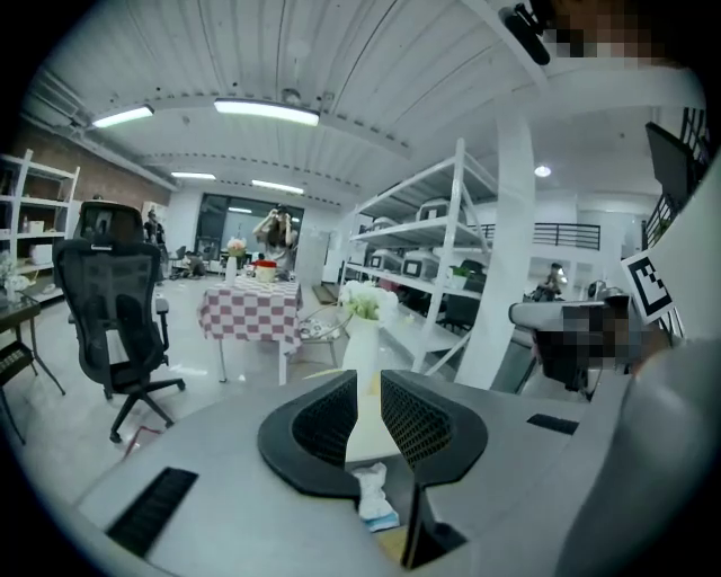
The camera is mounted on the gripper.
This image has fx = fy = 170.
If I'm looking through this camera, how far away is pixel (496, 185)? Measure in mm. Answer: ~1026 mm
If I'm looking through this camera, how far away is pixel (501, 262)? Measure in mm. Answer: ~997 mm
If I'm looking through this camera, how far away is pixel (397, 278)? Measure in mm. Answer: ~1328 mm
If I'm looking through this camera, how far away is pixel (229, 318)? Measure in mm. Answer: ~954 mm
